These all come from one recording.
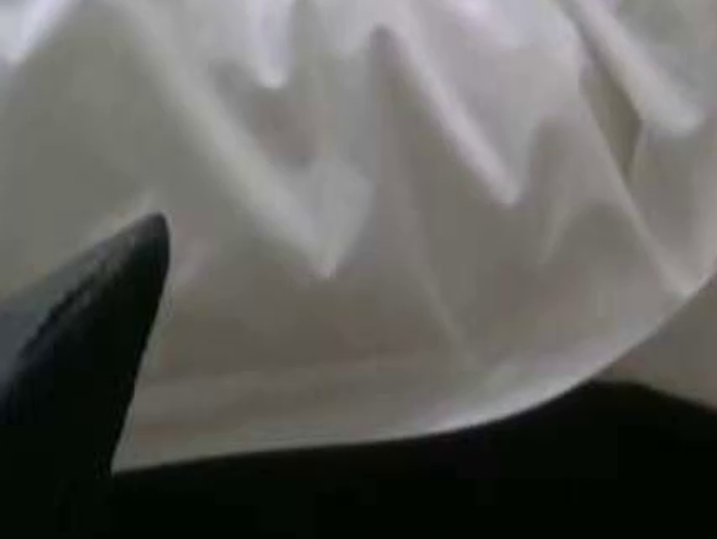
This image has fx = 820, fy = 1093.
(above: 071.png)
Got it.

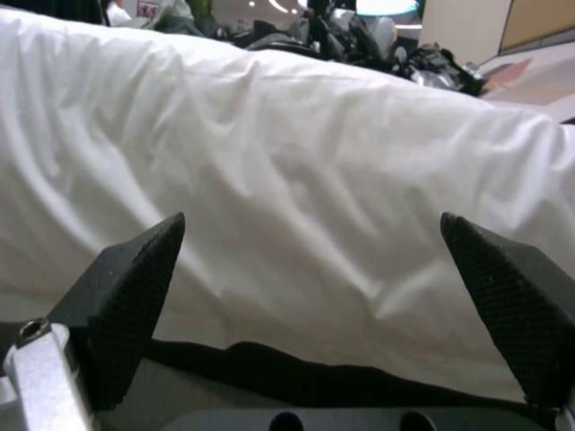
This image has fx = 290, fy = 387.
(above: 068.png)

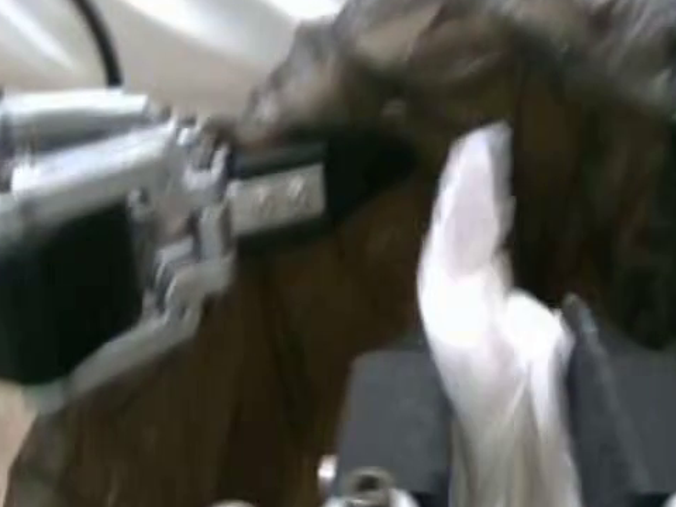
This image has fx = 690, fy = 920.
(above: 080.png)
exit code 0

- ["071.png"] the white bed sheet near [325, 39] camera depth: 37.4 centimeters
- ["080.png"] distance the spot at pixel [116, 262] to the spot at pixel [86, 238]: 1.1 centimeters
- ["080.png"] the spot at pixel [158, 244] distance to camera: 22.1 centimeters
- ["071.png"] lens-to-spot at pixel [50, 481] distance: 9.8 centimeters
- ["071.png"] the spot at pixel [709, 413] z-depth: 55.5 centimeters
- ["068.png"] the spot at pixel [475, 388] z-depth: 32.6 centimeters
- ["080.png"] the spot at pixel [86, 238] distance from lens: 20.0 centimeters
